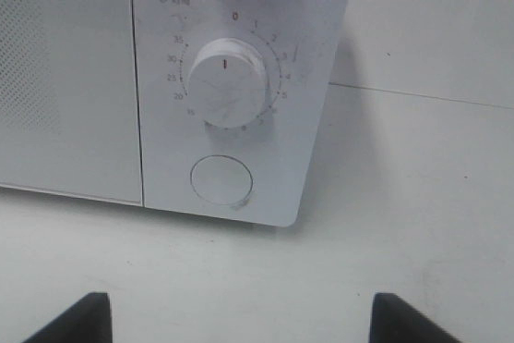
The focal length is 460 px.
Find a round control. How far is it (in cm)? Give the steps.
Pixel: (227, 80)
Edge pixels: (227, 39), (227, 128)
Apparent span = 128 - 39 = 89 px
Actual span: about 4.0 cm
Depth = focal length * actual span / apparent span = 460 * 4.0 / 89 = 20.7 cm
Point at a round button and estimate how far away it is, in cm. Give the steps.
Pixel: (221, 179)
Edge pixels: (191, 180), (252, 180)
Apparent span = 252 - 191 = 61 px
Actual span: about 3.5 cm
Depth = focal length * actual span / apparent span = 460 * 3.5 / 61 = 26.4 cm
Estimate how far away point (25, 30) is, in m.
0.221
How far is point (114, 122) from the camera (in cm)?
24.6
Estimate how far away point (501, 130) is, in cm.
45.3
